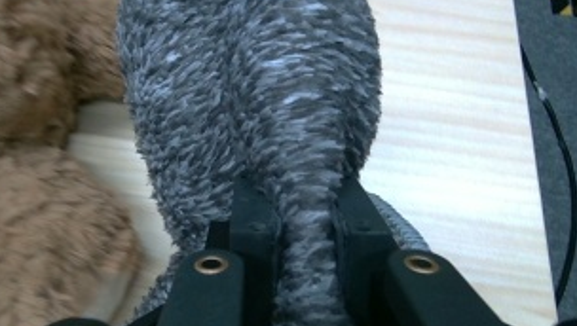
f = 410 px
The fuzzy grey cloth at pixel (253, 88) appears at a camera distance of 0.09 meters.
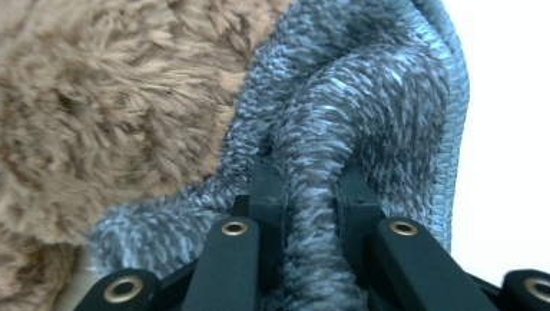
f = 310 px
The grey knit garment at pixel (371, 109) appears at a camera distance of 0.09 meters.
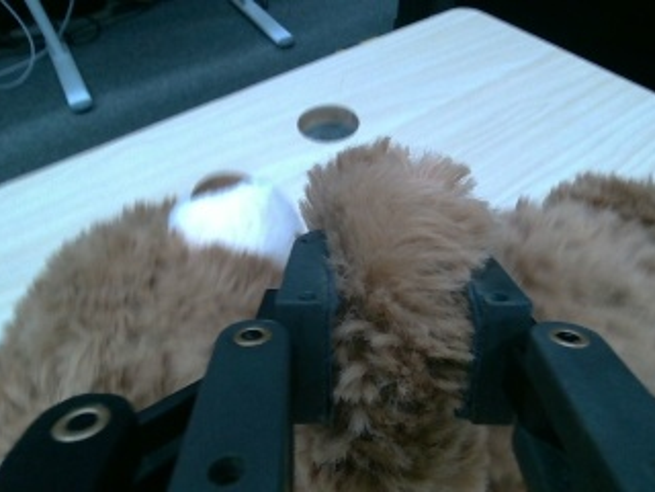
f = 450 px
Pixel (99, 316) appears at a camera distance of 0.10 meters.
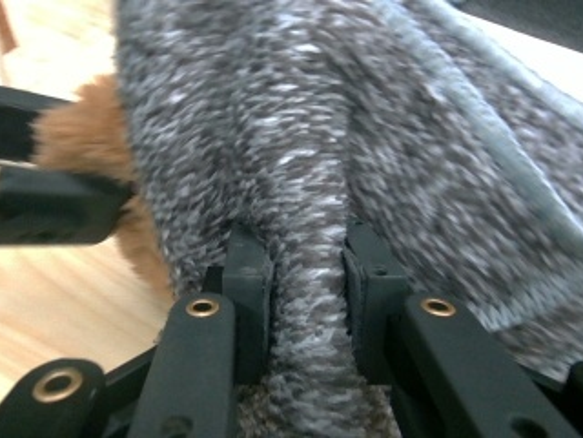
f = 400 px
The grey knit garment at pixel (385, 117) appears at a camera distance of 0.09 meters.
